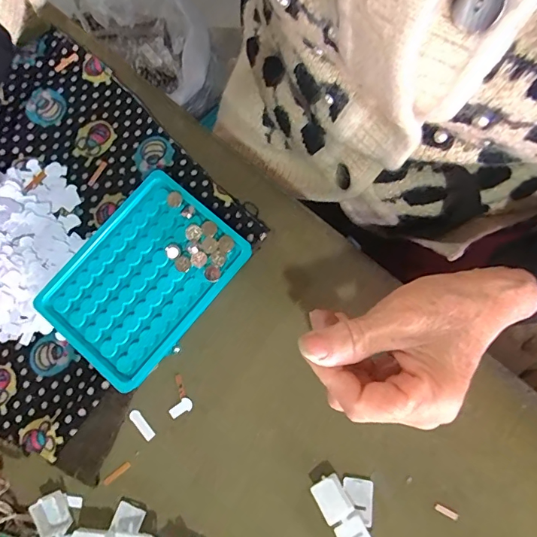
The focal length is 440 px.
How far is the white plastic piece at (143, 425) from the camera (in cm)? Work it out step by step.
Edge pixels: (131, 411), (152, 439)
Physical size ≈ 2.5 cm
Apparent size = √((152 - 131)² + (439 - 411)²) = 35 px
Distance = focal length · physical size / apparent size = 440 · 2.5 / 35 = 31.4 cm
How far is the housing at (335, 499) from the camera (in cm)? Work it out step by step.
Edge pixels: (322, 478), (344, 519)
Physical size ≈ 3.1 cm
Apparent size = √((344 - 322)² + (519 - 478)²) = 47 px
Distance = focal length · physical size / apparent size = 440 · 3.1 / 47 = 29.0 cm
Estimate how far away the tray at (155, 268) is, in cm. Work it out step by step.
Edge pixels: (207, 207), (77, 351)
Physical size ≈ 13.9 cm
Apparent size = √((207 - 77)² + (351 - 207)²) = 194 px
Distance = focal length · physical size / apparent size = 440 · 13.9 / 194 = 31.5 cm
